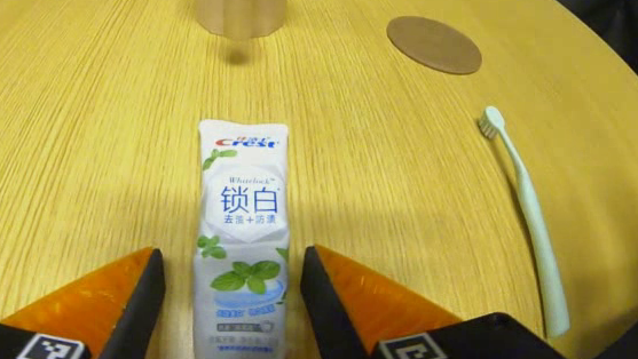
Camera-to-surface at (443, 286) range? 17.0 cm, roughly.
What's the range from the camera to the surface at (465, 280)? Maybe 17.4 cm.
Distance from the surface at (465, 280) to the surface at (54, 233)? approx 20.1 cm
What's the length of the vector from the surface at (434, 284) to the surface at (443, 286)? They're about 0.6 cm apart.
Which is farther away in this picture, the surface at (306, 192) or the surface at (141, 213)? The surface at (306, 192) sits farther back.
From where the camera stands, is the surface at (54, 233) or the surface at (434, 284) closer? The surface at (54, 233), by the look of it.
